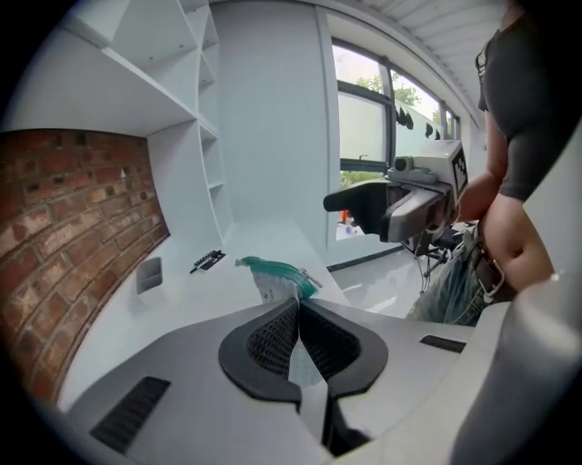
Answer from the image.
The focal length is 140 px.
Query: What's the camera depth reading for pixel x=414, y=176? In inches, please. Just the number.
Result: 5.4
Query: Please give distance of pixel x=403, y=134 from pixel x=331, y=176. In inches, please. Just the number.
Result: 59.8
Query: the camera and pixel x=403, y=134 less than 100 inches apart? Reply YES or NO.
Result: YES
